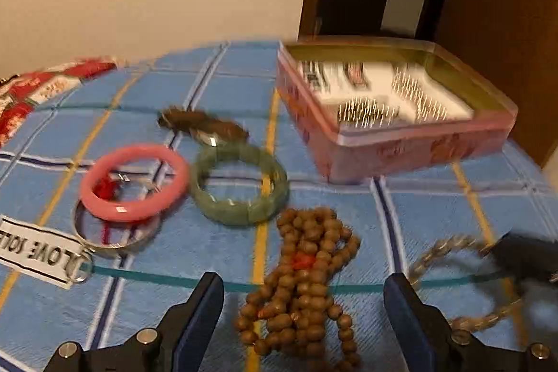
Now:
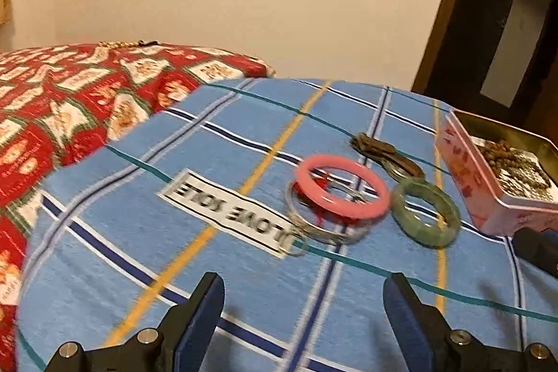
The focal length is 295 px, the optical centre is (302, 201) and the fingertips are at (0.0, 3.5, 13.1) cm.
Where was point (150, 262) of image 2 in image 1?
out of view
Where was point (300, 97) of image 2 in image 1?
[114, 90]
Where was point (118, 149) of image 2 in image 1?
out of view
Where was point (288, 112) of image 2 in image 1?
[97, 113]
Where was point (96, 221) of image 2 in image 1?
out of view
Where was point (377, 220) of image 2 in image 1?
[170, 212]
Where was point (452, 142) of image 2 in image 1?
[285, 82]
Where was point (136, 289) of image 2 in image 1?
out of view
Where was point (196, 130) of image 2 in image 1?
[12, 168]
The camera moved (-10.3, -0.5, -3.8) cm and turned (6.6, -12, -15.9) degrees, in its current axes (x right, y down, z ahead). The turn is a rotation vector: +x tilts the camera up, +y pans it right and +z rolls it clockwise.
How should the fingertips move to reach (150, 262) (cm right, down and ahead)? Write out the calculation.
In image 1: out of view, so can't triangulate
Depth ≈ 14.7 cm
Right of the camera ≈ -8.6 cm
Down from the camera ≈ 3.5 cm
Offset = (right, down, depth) - fingertips = (-8.6, 3.5, 14.7) - (0.0, 3.5, 13.1) = (-8.6, 0.0, 1.6) cm
Between the fingers? no
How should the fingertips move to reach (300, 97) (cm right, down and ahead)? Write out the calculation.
In image 1: (114, 90)
Lens distortion: too large to triangulate
Depth ≈ 32.8 cm
Right of the camera ≈ -0.2 cm
Down from the camera ≈ -12.1 cm
Offset = (right, down, depth) - fingertips = (-0.2, -12.1, 32.8) - (0.0, 3.5, 13.1) = (-0.2, -15.6, 19.7) cm
Between the fingers? no
